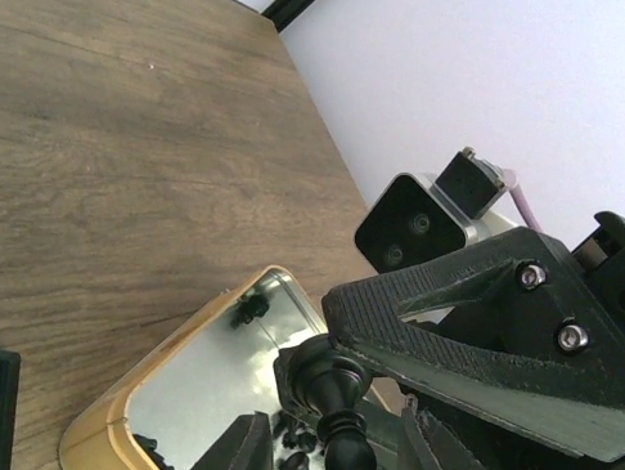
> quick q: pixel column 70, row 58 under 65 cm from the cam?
yep
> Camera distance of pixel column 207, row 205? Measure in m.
0.433 m
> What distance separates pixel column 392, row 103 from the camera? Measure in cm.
73.2 cm
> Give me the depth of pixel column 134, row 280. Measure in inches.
13.2 in
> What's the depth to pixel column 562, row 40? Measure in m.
0.618 m
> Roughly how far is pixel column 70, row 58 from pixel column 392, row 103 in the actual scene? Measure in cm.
45.5 cm
